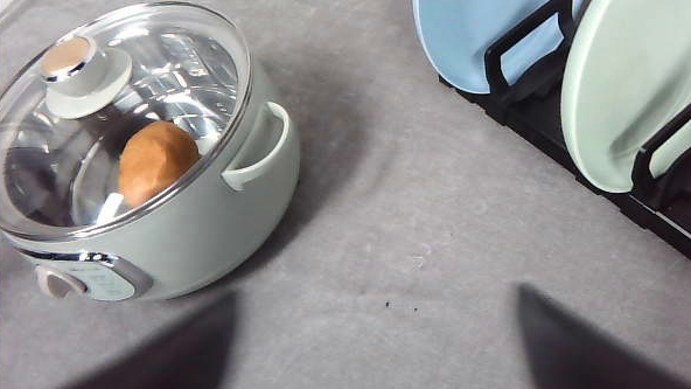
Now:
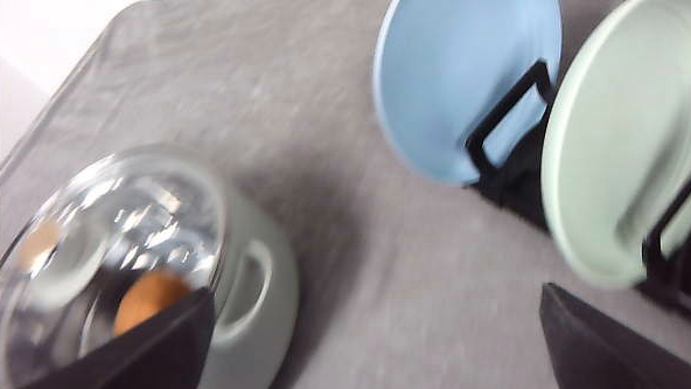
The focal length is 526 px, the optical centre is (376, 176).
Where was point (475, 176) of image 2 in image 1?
[487, 89]
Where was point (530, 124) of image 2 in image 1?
[545, 52]
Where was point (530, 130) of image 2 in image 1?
[544, 57]
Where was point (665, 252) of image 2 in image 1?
[652, 171]
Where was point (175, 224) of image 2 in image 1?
[187, 86]
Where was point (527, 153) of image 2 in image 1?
[536, 78]
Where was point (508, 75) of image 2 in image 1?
[533, 0]
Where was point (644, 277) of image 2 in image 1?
[627, 192]
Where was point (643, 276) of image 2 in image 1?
[626, 191]
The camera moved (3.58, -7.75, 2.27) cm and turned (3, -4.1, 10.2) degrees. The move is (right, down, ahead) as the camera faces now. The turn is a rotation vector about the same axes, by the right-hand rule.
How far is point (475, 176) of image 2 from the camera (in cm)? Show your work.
Match in image 1: (487, 89)
Lens distortion: small
With the camera's turn undone = (487, 89) rotated by (-3, 4.1, -10.2) degrees = (511, 94)
Shift in y = 94 − 176 = -82 px
Pixels from centre = 94 − 176 = -82 px
Depth = (focal length × move down − pixels from centre × move ahead) / shift = (526 × (-7.75) − (-82) × 2.27) / (-82) = (-4076.5 − (-186.14)) / (-82) = -3890.36 / (-82) = 47.4 cm
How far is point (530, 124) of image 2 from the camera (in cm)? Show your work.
Match in image 1: (545, 52)
Lens distortion: small
With the camera's turn undone = (545, 52) rotated by (-3, 4.1, -10.2) degrees = (562, 46)
Shift in y = 46 − 124 = -78 px
Pixels from centre = 46 − 176 = -130 px
Depth = (focal length × move down − pixels from centre × move ahead) / shift = (526 × (-7.75) − (-130) × 2.27) / (-78) = (-4076.5 − (-295.1)) / (-78) = -3781.4 / (-78) = 48.5 cm
